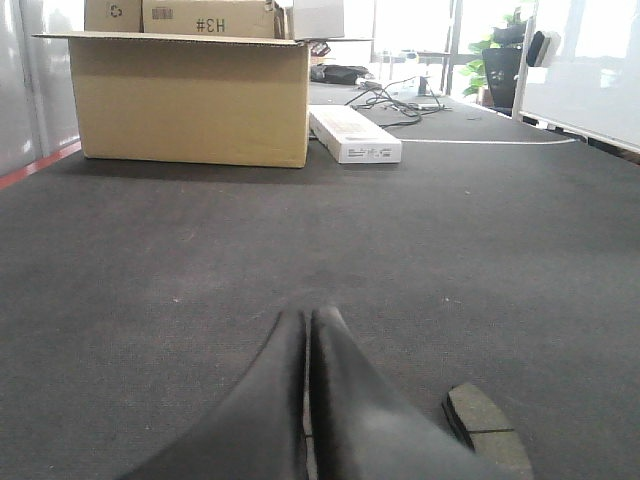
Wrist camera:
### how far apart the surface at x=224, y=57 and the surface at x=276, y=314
60.9 cm.

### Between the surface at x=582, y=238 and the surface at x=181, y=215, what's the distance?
57.1 cm.

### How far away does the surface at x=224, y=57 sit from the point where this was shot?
92.5 cm.

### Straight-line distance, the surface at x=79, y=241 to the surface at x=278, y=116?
46.9 cm.

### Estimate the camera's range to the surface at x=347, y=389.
8.3 cm.

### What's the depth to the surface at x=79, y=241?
63.2 cm.

